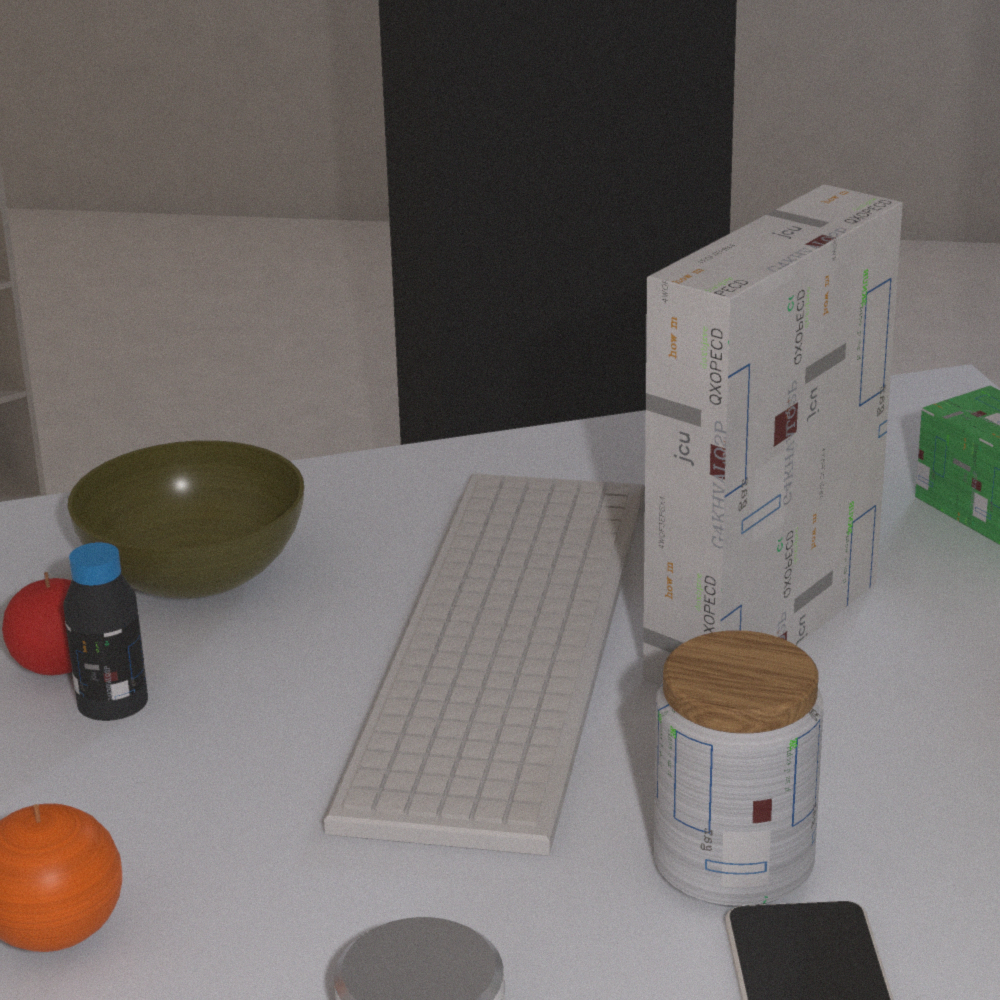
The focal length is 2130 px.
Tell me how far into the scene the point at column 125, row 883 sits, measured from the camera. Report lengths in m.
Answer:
1.19 m.
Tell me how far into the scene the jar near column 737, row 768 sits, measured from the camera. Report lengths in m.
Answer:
1.11 m.
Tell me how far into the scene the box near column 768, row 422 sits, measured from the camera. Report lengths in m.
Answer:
1.27 m.
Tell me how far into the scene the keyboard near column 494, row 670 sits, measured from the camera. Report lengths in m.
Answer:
1.34 m.
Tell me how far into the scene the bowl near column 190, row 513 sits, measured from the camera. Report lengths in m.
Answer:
1.54 m.
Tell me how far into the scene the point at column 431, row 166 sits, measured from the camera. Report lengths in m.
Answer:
2.30 m.
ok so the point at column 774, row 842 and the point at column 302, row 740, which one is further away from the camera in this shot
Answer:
The point at column 302, row 740.
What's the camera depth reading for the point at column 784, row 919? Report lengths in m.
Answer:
1.13 m.
